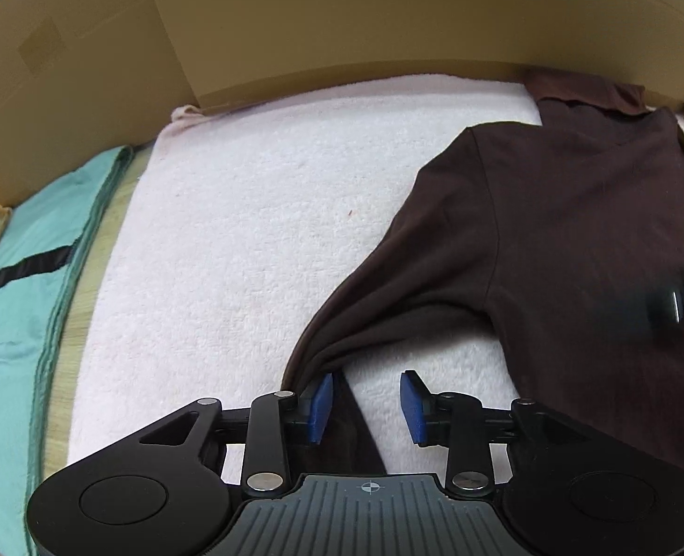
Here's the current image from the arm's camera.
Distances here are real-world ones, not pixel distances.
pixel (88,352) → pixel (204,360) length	5.0 inches
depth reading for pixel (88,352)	9.2 inches
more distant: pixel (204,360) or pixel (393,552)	pixel (204,360)
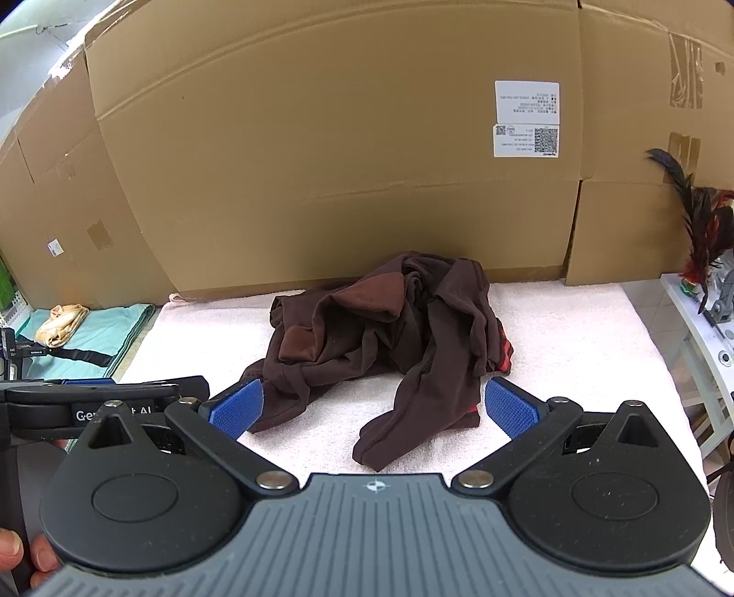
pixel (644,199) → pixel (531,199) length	6.1 inches
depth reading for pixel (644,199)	12.0 inches
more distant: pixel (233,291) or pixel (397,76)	pixel (233,291)
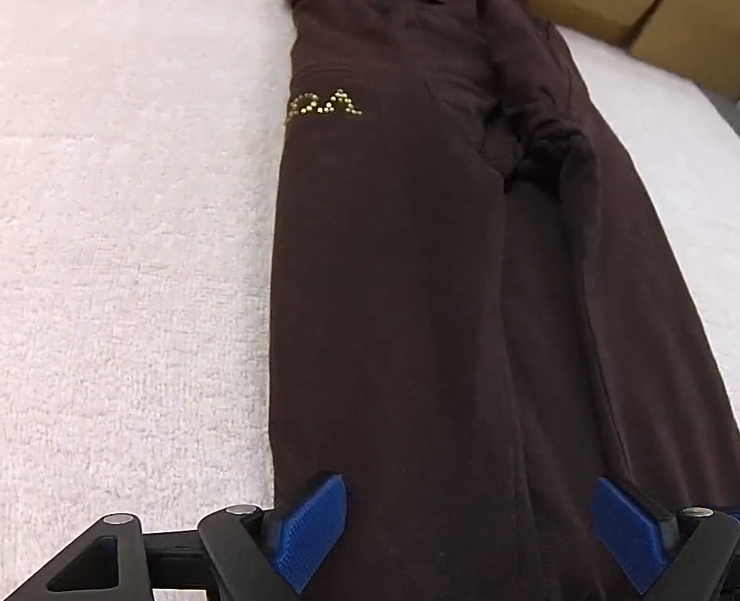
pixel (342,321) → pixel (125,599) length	5.2 inches
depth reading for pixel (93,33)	11.4 inches
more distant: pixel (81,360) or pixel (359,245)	pixel (359,245)
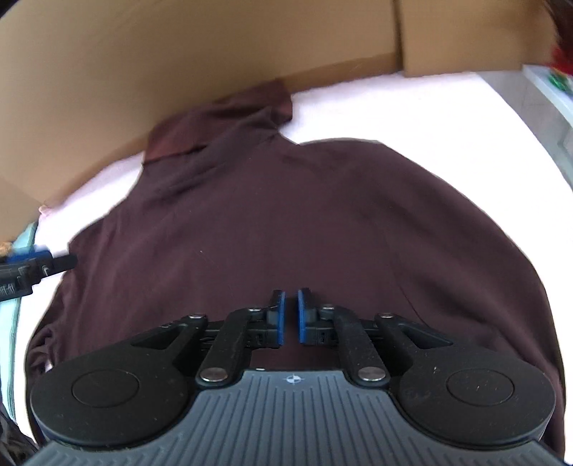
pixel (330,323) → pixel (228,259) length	3.3 inches
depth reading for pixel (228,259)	6.3 inches
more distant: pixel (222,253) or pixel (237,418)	pixel (222,253)
